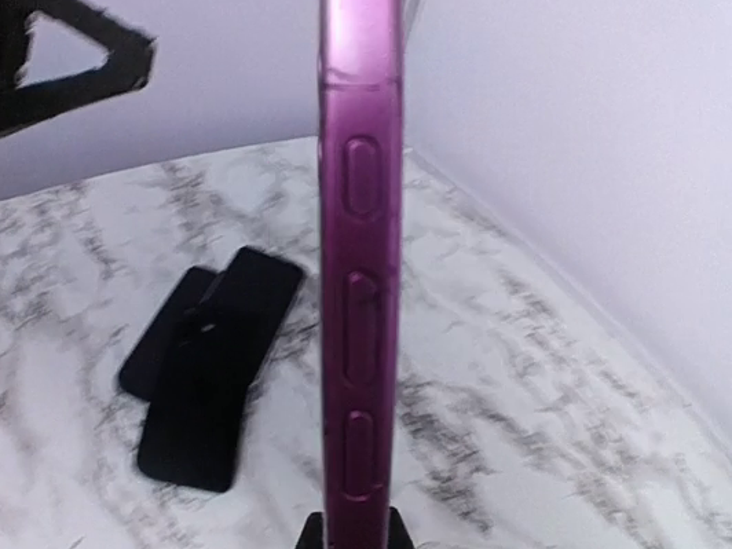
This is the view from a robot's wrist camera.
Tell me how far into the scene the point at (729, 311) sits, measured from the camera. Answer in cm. 42.6 cm
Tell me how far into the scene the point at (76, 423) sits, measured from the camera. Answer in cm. 28.7 cm
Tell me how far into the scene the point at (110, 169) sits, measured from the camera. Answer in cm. 57.2 cm
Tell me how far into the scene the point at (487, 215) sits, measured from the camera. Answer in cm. 63.8 cm
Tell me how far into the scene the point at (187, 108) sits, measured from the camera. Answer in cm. 60.0 cm
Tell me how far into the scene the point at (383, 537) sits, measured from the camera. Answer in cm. 5.9 cm
